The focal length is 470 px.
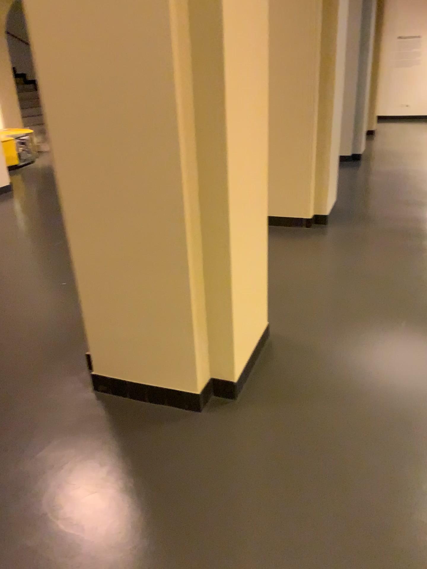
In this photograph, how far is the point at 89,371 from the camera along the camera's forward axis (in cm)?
234

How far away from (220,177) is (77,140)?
0.56 m

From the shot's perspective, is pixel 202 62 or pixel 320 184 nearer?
pixel 202 62

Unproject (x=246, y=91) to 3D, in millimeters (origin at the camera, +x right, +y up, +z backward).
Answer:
(132, 721, -1811)

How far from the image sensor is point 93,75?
1.64 meters

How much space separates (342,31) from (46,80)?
290cm

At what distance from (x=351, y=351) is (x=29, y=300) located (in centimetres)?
214

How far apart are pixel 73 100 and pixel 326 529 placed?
5.63 feet

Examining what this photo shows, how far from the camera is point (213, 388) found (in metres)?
2.13

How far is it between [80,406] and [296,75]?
3.13 m

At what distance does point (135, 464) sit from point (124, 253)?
2.70ft

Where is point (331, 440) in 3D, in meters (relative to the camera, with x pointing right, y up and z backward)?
(0.47, -0.64, -1.87)

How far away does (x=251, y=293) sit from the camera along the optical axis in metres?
2.17

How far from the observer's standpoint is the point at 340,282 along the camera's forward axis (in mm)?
3227

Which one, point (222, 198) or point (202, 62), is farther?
point (222, 198)

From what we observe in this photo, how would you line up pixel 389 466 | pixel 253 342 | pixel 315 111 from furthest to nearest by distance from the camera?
pixel 315 111 > pixel 253 342 > pixel 389 466

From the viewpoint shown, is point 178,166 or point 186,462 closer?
point 178,166

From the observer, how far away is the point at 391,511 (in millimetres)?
1558

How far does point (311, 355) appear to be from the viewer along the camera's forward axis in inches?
95.4

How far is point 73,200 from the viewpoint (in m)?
1.89

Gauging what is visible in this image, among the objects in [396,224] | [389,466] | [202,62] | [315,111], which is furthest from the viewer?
[396,224]

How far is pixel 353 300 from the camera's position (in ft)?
9.75

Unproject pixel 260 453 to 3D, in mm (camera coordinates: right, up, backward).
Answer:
(185, -680, -1825)
